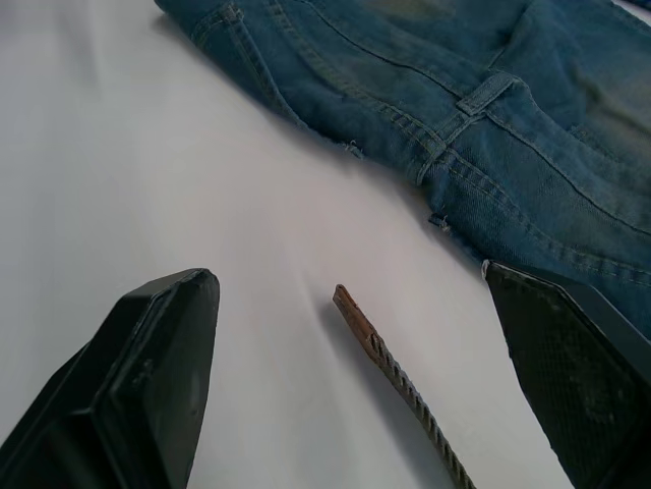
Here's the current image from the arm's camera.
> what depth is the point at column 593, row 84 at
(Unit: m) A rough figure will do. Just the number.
0.32
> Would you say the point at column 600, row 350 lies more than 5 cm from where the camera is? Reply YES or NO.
YES
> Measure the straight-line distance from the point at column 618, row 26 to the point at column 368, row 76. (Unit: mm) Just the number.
293
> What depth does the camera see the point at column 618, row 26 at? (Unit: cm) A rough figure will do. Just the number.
39
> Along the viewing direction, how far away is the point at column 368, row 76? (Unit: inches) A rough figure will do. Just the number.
11
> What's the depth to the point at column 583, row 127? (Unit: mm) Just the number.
295
